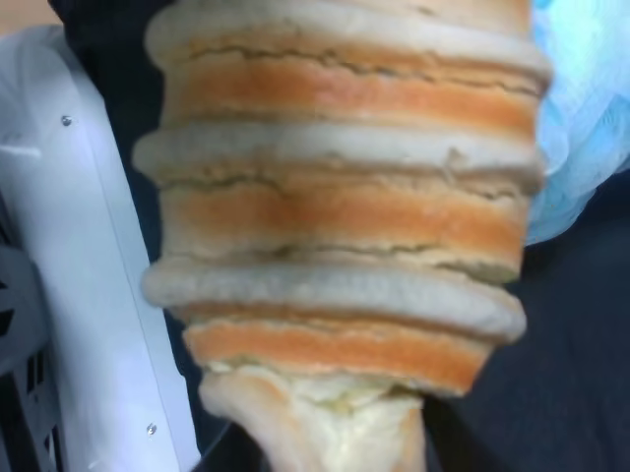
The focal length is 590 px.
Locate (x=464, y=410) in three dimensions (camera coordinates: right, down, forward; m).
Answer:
(0.082, 0.093, 0.323)

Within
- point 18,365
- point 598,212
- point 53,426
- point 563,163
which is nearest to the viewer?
point 563,163

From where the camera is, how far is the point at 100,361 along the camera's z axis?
1.702ft

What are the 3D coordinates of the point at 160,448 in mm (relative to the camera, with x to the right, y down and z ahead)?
(-131, 181, 516)

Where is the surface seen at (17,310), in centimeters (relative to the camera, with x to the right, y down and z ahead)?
(-21.0, 5.0, 42.5)

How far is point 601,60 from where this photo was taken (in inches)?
8.58

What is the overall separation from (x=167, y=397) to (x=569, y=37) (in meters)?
0.429

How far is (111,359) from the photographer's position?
0.518m

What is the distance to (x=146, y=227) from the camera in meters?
0.339

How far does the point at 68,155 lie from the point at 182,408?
240 millimetres

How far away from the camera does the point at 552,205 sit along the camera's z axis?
0.830ft

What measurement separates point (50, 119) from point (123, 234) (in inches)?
4.60

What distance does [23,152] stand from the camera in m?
0.518

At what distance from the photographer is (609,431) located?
31.6 centimetres

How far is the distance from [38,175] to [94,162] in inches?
2.02

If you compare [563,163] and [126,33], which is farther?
[126,33]

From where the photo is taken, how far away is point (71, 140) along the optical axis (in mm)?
514

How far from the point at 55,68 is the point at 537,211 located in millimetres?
435

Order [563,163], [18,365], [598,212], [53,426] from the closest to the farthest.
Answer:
[563,163]
[598,212]
[18,365]
[53,426]

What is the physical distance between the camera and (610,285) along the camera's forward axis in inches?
12.32

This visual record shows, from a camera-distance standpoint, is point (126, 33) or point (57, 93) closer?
point (126, 33)

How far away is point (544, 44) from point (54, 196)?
17.01 inches

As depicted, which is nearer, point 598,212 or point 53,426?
point 598,212
